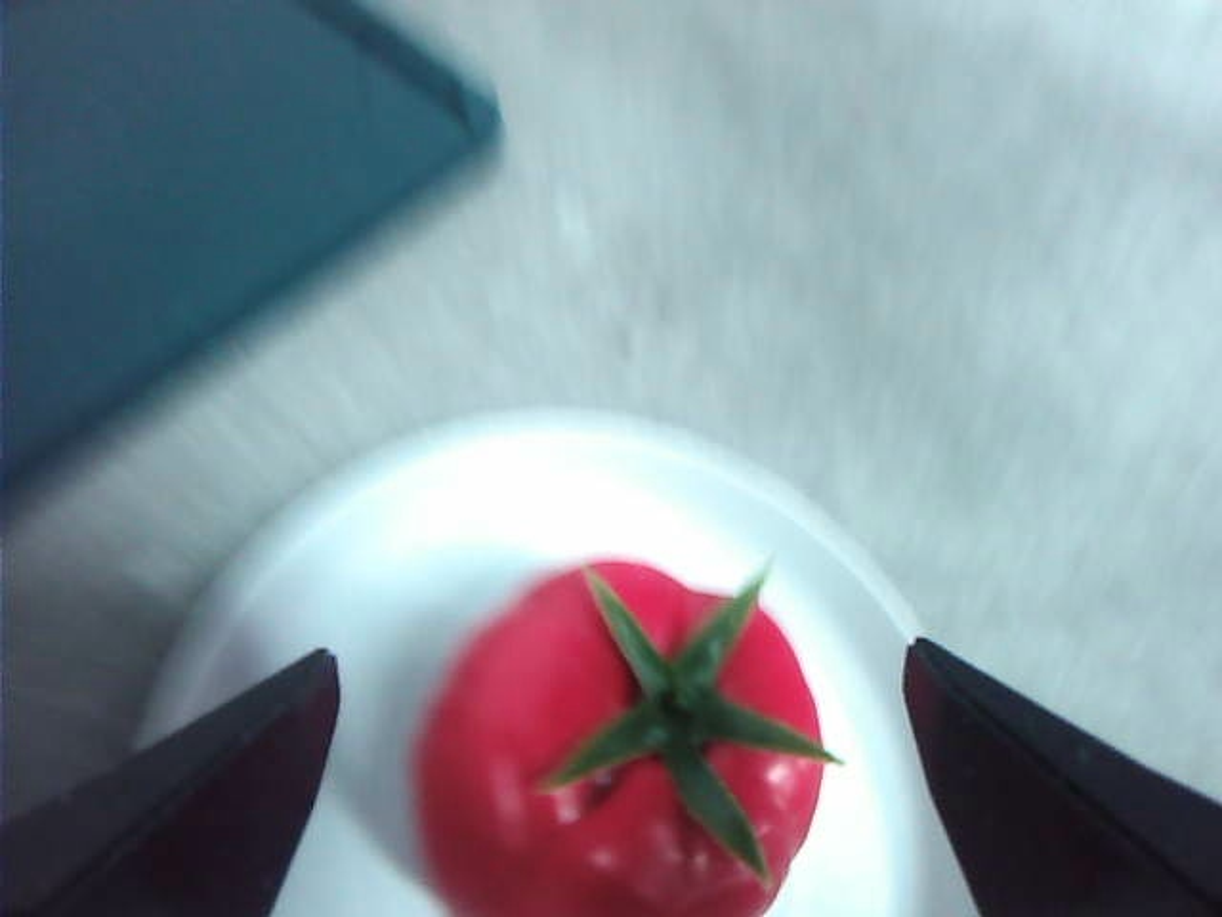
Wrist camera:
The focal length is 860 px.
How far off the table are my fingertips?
Around 9.7 centimetres

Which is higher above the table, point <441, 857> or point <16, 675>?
Point <441, 857>

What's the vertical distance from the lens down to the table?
Around 21.4 centimetres

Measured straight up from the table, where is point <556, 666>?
Around 6.2 centimetres

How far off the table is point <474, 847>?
Around 5.1 centimetres

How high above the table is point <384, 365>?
Around 0.0 centimetres

